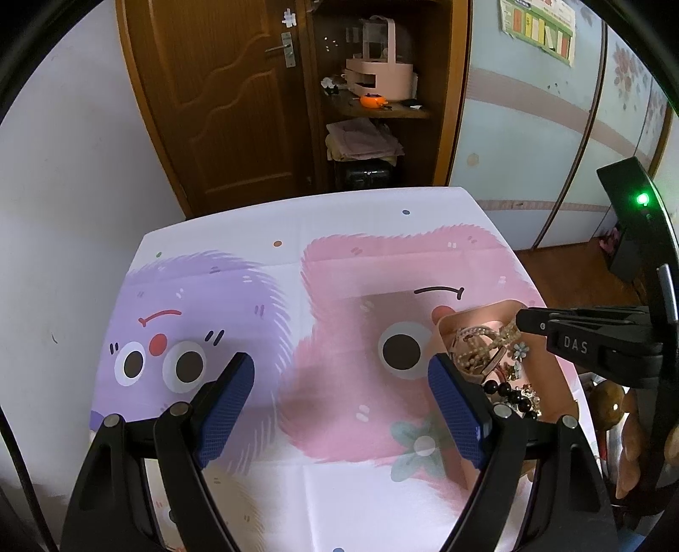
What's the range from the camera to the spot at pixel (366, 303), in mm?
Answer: Around 311 mm.
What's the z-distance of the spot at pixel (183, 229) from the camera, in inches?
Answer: Around 16.6 in.
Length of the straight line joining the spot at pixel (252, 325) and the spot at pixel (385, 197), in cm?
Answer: Around 31.1 cm.
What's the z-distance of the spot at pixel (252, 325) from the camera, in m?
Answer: Around 0.298 m.
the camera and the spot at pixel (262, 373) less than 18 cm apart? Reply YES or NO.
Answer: NO.
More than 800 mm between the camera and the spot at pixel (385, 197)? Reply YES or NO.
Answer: NO.
